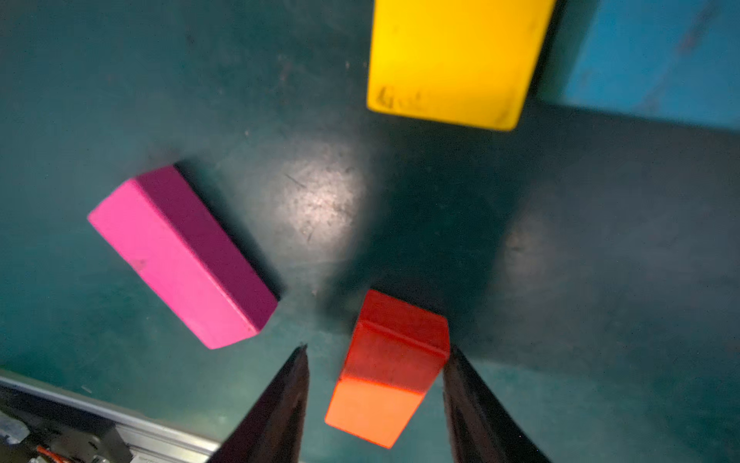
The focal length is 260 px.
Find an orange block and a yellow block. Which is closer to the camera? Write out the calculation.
Orange block: pixel (399, 348), depth ≈ 8.3 cm
Yellow block: pixel (453, 53), depth ≈ 4.9 cm
Compare the depths: 4.9 < 8.3
Answer: yellow block
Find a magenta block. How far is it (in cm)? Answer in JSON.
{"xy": [152, 219], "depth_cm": 7.9}
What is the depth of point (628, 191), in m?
0.066
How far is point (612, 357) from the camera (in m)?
0.087
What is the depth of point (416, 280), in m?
0.088
